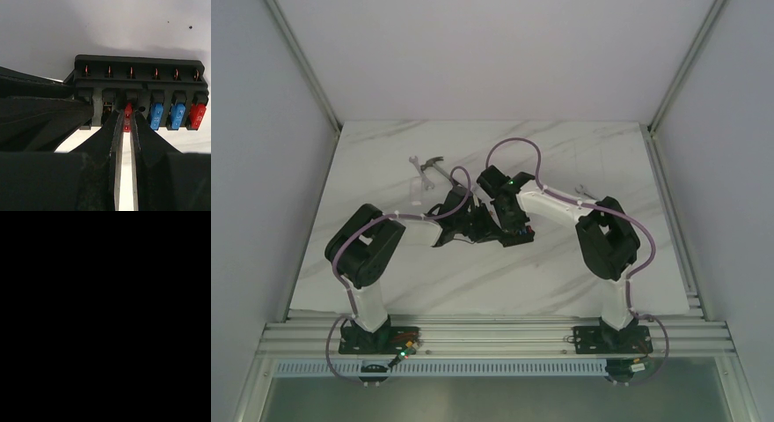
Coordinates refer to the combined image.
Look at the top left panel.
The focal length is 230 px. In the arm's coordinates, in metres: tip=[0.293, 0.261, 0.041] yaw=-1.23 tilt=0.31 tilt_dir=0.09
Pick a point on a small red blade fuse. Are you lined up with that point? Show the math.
Small red blade fuse: pixel (127, 111)
Going straight down, the gripper lands at: (120, 86)
Offset right in the image ≈ 0.003 m
Offset up in the image ≈ 0.005 m, after correcting for the viewing angle (in raw pixels, the point is below the landing spot)
Image right, in the arm's axes = (cos(yaw), sin(yaw)) = (cos(-1.23), sin(-1.23)) = (0.334, -0.942)
Image up, in the arm's axes = (-sin(yaw), cos(yaw)) = (0.942, 0.334)
Move = offset right * image right + offset up * image up = 0.003 * (0.334, -0.942) + 0.005 * (0.942, 0.334) = (0.006, -0.001) m
Goal = tip + move = (0.293, 0.261) + (0.006, -0.001) = (0.299, 0.260) m
Distance to move = sqrt(0.006^2 + (-0.001)^2) = 0.006 m
Lined up (within 0.02 m)? 0.006 < 0.02, so yes
